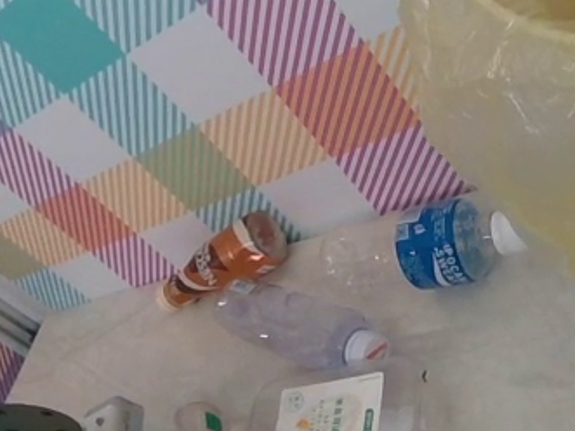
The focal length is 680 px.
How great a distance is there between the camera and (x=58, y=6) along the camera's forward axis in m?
0.54

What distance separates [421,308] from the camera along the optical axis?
0.54m

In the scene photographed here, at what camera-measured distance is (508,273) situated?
0.51 metres

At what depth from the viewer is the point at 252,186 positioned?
65.6 cm

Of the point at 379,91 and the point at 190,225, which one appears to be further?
the point at 190,225

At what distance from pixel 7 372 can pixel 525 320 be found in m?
0.76

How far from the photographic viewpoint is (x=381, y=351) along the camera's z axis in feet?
1.65

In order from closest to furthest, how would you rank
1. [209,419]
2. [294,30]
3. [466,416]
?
[466,416], [294,30], [209,419]

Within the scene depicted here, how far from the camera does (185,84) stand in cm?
57.4

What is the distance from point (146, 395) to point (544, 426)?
407 millimetres

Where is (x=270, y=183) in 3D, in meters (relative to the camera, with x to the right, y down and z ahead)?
(-0.017, -0.030, 0.649)

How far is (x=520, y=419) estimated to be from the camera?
43.6 centimetres

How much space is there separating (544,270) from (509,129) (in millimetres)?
331

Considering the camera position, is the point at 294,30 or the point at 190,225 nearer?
the point at 294,30

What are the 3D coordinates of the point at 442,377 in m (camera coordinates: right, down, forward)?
(0.110, 0.117, 0.491)

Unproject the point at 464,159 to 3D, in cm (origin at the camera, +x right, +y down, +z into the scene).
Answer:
(5.6, -1.8, 22.3)

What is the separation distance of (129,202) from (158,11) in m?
0.25

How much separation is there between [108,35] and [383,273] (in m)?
0.30

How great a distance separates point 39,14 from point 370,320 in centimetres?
36.6

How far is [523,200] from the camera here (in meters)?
0.21

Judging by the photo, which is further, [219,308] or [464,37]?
[219,308]

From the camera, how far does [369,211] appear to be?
2.130ft

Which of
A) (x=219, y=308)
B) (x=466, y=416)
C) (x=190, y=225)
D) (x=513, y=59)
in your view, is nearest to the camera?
(x=513, y=59)
